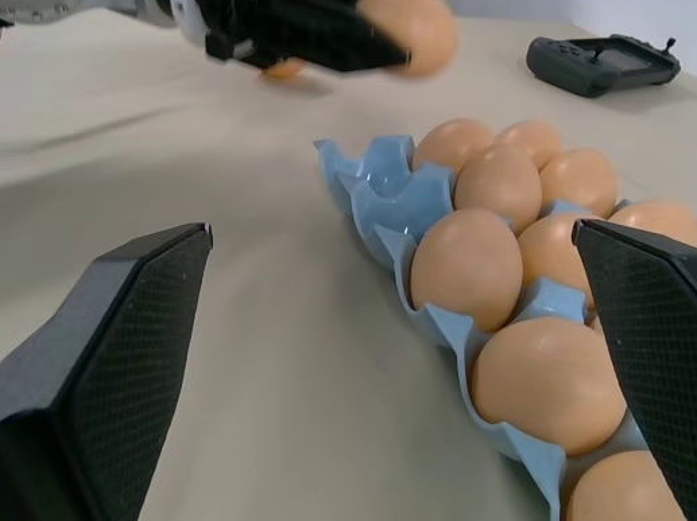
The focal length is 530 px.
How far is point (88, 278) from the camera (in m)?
0.072
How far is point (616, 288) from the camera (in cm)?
8.7
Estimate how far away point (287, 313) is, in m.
0.216
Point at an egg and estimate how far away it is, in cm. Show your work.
Position in the image: (467, 261)
Edge pixels: (418, 248), (520, 282)
Size in pixels = sqrt((520 - 418)^2 + (282 - 248)^2) = 108 px
Actual size: about 4.1 cm
Distance from the camera = focal length * actual size / size in pixels = 530 * 4.1 / 108 = 20.1 cm
